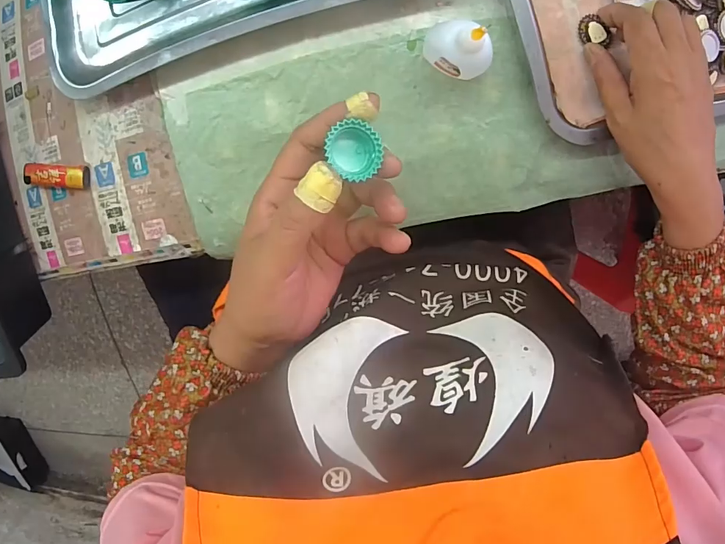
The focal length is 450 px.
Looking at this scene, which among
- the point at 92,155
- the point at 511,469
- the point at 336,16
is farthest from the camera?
the point at 92,155

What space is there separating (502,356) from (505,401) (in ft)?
0.106

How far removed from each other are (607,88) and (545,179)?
0.089 m

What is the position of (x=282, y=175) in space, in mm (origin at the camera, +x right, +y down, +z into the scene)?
(-46, -54, 253)

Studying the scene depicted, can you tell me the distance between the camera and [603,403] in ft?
0.732

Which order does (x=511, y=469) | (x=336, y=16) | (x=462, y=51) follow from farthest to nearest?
(x=336, y=16), (x=462, y=51), (x=511, y=469)

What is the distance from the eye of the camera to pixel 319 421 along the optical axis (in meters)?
0.247

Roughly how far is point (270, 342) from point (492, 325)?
0.140 meters

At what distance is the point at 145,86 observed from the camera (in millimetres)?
314

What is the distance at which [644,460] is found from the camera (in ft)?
0.634

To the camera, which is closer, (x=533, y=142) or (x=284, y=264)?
(x=284, y=264)

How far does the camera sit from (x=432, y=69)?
0.297 meters

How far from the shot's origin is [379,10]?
0.286 meters

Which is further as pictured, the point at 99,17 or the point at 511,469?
the point at 99,17

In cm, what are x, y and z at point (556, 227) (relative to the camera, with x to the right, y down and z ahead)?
(21.1, -4.6, 46.1)

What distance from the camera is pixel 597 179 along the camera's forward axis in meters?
0.321

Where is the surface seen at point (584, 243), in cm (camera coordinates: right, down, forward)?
(61.2, -7.0, 114.6)

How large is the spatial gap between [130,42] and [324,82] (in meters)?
0.171

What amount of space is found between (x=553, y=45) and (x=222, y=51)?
24.9 centimetres

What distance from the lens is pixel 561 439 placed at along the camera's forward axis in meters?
0.207

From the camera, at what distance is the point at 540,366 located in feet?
0.797

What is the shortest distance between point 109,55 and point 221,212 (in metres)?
0.169
